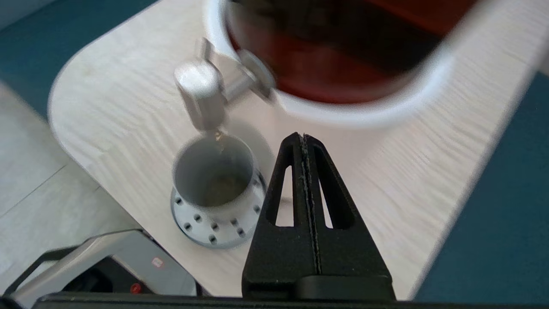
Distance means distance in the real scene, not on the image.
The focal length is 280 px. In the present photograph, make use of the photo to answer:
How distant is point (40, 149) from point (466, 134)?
5.055 feet

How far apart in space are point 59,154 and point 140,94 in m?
1.036

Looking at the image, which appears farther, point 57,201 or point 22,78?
point 57,201

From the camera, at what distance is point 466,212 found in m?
0.405

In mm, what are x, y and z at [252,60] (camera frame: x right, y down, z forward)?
(-15, -61, 180)

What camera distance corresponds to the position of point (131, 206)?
1.257 feet

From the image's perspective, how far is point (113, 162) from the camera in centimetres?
40.6

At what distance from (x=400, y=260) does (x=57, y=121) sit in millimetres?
547

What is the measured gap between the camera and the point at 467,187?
0.406 meters

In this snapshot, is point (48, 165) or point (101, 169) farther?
point (48, 165)

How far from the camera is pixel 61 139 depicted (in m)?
0.415

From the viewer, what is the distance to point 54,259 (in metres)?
0.842

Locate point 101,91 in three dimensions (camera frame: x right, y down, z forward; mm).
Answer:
(-287, -103, 453)

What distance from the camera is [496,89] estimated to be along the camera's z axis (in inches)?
19.09

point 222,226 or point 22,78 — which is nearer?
point 222,226

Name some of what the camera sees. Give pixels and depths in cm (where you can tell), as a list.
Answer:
- steel dispenser tap (202,96): 14.9 cm
- round perforated drip tray (214,229): 32.9 cm
- grey-blue cup (212,177)

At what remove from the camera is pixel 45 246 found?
1.055 metres

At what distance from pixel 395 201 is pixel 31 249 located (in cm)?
132.2
